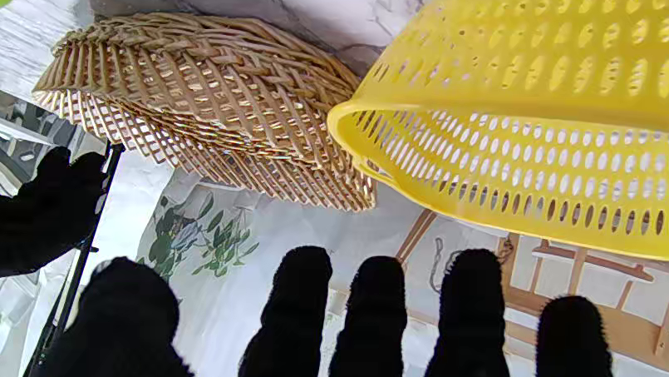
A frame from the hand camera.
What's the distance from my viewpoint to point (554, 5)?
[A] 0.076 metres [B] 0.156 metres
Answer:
[B]
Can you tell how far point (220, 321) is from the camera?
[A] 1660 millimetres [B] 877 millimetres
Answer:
[B]
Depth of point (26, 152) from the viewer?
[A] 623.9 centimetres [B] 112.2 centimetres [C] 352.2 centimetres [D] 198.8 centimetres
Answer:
[D]
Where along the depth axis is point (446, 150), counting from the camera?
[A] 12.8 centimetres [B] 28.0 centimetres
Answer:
[B]
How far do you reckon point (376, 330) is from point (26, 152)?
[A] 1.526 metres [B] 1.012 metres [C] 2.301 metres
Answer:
[C]
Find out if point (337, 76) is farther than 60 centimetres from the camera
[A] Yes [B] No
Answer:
[B]
